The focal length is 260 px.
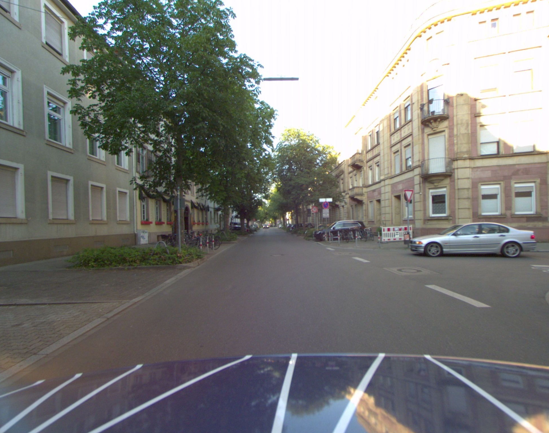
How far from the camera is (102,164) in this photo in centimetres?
1580

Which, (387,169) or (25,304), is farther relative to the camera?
(387,169)

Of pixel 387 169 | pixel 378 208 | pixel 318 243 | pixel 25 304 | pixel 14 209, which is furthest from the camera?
pixel 378 208

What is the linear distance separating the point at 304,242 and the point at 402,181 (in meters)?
9.35

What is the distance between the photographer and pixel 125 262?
31.4 feet

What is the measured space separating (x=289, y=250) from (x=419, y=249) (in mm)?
7305

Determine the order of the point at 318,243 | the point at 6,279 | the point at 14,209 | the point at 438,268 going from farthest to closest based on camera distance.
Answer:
the point at 318,243 → the point at 14,209 → the point at 6,279 → the point at 438,268

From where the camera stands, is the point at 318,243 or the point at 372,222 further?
the point at 372,222

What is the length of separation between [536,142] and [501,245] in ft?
30.7

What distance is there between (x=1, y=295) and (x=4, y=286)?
4.11ft

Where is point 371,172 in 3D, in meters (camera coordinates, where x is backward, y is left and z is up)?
(-26.00, -10.19, 4.56)

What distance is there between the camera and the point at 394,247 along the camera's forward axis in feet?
49.3

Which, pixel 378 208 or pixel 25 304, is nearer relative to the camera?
pixel 25 304

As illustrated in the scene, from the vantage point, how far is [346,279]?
714 cm

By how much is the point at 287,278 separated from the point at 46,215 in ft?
36.5

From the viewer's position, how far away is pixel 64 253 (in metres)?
12.7

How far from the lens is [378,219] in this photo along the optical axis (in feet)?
79.9

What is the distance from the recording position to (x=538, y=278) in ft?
21.5

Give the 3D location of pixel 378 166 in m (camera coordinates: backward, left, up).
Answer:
(-24.38, -10.18, 4.85)

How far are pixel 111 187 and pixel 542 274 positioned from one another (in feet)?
67.1

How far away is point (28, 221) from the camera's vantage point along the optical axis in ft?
36.2

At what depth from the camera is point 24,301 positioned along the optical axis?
6.31 metres

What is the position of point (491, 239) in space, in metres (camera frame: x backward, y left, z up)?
(-9.25, -8.38, -0.89)
